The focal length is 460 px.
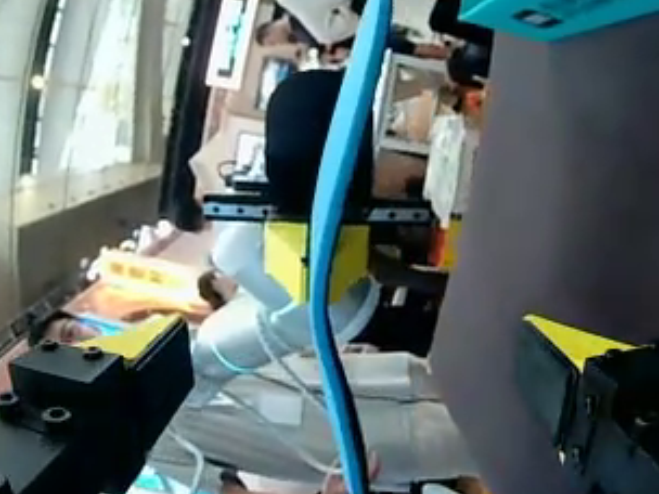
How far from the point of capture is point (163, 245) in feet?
23.138

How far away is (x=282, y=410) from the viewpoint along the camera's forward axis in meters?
0.975

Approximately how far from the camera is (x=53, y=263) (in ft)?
18.185

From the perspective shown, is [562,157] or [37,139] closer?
[562,157]

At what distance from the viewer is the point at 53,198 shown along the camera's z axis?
550.4 cm

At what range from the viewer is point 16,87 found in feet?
14.555

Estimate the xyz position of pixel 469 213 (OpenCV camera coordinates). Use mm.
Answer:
(268, -60, 848)

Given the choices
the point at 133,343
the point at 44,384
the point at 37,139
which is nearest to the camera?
the point at 44,384

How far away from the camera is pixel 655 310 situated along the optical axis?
33.2 centimetres

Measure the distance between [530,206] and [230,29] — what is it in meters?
7.323

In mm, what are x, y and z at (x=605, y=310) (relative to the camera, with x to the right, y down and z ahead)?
(279, 78, 407)

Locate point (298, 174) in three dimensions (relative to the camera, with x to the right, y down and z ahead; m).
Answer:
(-0.019, -0.044, 0.275)

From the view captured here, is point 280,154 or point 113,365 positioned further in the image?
point 280,154

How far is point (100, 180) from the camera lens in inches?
252.01

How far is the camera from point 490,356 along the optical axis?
67.1cm

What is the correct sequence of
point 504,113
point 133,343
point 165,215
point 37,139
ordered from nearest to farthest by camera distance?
point 133,343 → point 504,113 → point 37,139 → point 165,215

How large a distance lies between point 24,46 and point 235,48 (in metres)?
3.518

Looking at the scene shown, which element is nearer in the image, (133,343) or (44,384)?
(44,384)

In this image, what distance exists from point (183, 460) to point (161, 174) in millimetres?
7328

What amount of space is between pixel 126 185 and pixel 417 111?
5597mm

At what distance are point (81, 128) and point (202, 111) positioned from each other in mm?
2229

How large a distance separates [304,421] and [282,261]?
853 mm

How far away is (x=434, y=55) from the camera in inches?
109.77
